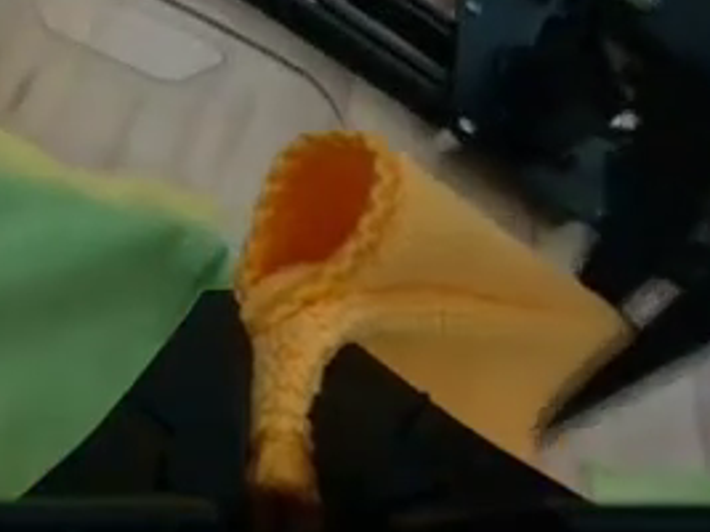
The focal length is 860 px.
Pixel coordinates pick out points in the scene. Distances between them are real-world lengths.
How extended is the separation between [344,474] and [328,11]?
42.0cm

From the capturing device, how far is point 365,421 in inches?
2.91

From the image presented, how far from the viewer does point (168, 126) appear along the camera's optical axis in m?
0.37

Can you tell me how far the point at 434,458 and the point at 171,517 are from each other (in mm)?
36

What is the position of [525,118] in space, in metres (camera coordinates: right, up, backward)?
(0.096, 0.087, -0.523)

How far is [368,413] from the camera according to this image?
2.98 inches

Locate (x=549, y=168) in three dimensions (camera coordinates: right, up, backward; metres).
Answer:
(0.109, 0.057, -0.526)

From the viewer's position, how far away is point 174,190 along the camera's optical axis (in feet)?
1.19

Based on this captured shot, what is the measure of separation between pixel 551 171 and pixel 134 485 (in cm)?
48.7

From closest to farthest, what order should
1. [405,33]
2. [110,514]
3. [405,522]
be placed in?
[110,514] → [405,522] → [405,33]

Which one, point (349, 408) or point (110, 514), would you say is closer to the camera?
point (110, 514)

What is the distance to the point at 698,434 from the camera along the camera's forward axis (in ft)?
1.73

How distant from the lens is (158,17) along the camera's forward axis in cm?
39.6

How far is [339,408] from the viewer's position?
7.7cm

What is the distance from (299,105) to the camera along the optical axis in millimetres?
431

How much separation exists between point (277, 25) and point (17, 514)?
43.5cm

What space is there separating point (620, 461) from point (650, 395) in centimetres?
5.5

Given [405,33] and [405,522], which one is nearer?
[405,522]

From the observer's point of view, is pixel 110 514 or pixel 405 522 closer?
pixel 110 514

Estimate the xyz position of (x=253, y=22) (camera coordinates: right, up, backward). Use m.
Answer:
(-0.052, 0.125, -0.435)

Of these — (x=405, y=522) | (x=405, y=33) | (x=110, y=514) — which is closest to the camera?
(x=110, y=514)

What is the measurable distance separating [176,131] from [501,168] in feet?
0.69

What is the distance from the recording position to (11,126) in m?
0.32
